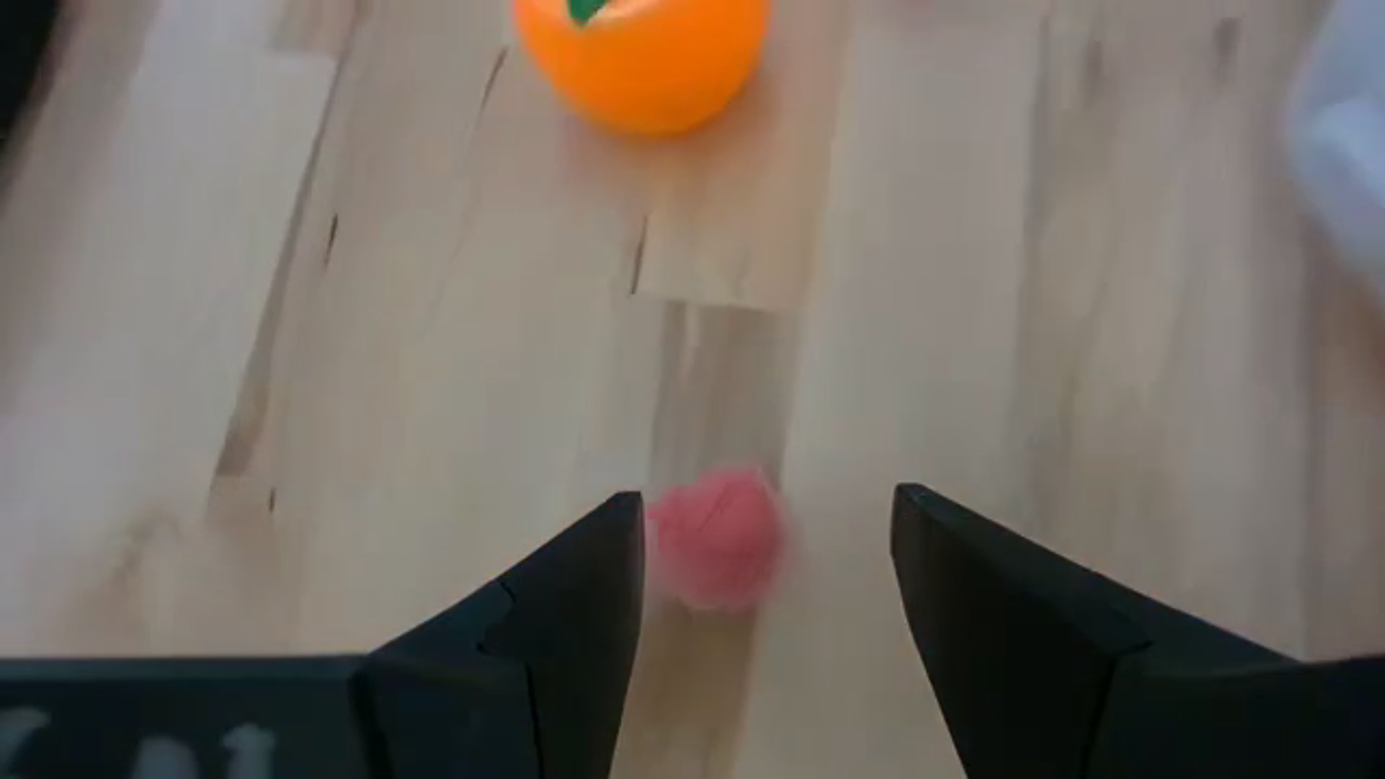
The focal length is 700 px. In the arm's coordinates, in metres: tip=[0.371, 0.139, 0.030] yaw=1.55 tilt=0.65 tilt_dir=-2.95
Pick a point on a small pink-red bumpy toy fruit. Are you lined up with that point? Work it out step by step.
Small pink-red bumpy toy fruit: pixel (719, 518)
Where the gripper would land if it went straight down: (774, 536)
Error right in the image ≈ -0.010 m
Error up in the image ≈ 0.004 m
Image right, in the arm's axes = (cos(yaw), sin(yaw)) = (cos(1.55), sin(1.55)) = (0.021, 1.000)
Image up, in the arm's axes = (-sin(yaw), cos(yaw)) = (-1.000, 0.021)
Move = error right × image right + error up × image up = -0.010 × (0.021, 1.000) + 0.004 × (-1.000, 0.021) = (-0.004, -0.010) m
New position = tip + move = (0.371, 0.139) + (-0.004, -0.010) = (0.367, 0.129) m
Length of the move = √((-0.004)² + (-0.010)²) = 0.011 m
Lined up (within 0.02 m)? 0.011 < 0.02, so yes
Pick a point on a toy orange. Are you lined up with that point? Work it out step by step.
Toy orange: pixel (645, 61)
Where the gripper would land if it went straight down: (774, 536)
Error right in the image ≈ -0.020 m
Error up in the image ≈ 0.086 m
Image right, in the arm's axes = (cos(yaw), sin(yaw)) = (cos(1.55), sin(1.55)) = (0.021, 1.000)
Image up, in the arm's axes = (-sin(yaw), cos(yaw)) = (-1.000, 0.021)
Move = error right × image right + error up × image up = -0.020 × (0.021, 1.000) + 0.086 × (-1.000, 0.021) = (-0.086, -0.018) m
New position = tip + move = (0.371, 0.139) + (-0.086, -0.018) = (0.285, 0.121) m
Length of the move = √((-0.086)² + (-0.018)²) = 0.088 m
Lined up (within 0.02 m)? 0.088 ≥ 0.02, so no
